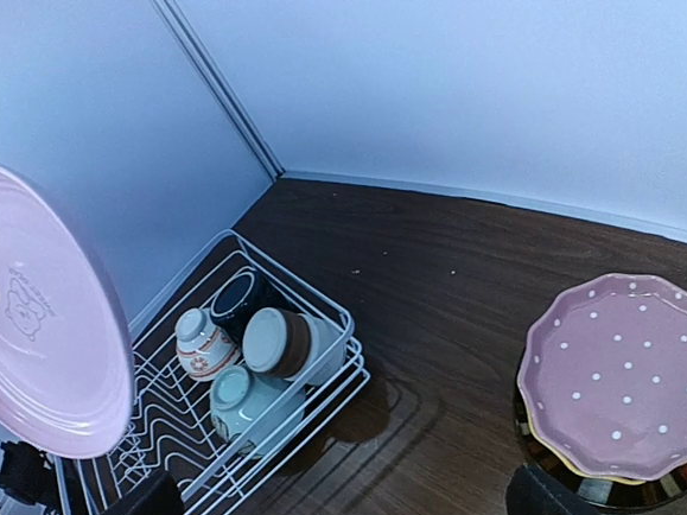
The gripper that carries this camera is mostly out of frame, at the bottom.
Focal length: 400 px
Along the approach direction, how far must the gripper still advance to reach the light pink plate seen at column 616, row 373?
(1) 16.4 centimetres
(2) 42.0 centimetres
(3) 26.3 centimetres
1
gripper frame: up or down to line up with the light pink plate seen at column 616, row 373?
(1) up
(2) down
2
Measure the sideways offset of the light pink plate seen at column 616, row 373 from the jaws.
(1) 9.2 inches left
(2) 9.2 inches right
2
